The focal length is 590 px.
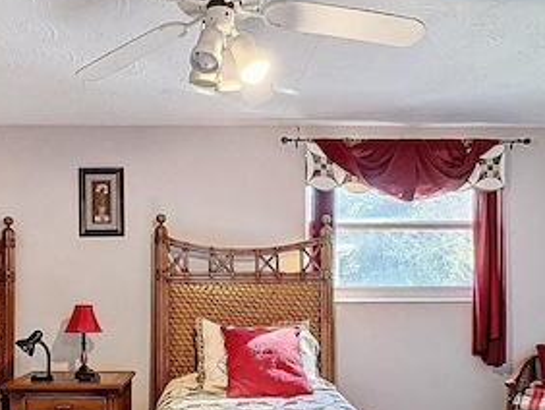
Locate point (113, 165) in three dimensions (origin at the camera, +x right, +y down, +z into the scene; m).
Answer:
(-1.09, -0.26, 4.01)

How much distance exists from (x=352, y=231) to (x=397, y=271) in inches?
16.4

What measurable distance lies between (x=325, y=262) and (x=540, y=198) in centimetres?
157

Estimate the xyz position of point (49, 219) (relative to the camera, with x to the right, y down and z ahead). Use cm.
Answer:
(-152, 11, 392)

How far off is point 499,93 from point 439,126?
0.68m

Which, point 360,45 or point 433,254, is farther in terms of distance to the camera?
point 433,254

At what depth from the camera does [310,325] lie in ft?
12.8

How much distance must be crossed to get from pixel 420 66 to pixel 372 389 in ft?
6.94

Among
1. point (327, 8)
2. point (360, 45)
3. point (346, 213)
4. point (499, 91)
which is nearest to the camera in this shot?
point (327, 8)

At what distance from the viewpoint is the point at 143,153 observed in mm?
4037

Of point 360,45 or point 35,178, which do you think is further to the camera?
point 35,178

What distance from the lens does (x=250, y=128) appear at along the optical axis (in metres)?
4.16

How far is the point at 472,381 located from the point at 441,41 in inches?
93.9

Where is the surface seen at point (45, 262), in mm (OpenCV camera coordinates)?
(-1542, 391, 3878)

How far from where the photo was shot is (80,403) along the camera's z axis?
3278 mm

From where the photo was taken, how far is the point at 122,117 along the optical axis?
3845 millimetres

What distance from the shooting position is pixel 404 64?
3.13 meters

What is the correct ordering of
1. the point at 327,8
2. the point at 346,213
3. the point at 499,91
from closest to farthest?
the point at 327,8 < the point at 499,91 < the point at 346,213

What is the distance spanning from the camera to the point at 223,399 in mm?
3077

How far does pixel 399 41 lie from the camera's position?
2.03 m

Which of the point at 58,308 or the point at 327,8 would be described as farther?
the point at 58,308

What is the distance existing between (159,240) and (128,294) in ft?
1.39

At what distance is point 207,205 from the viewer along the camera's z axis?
13.3 feet
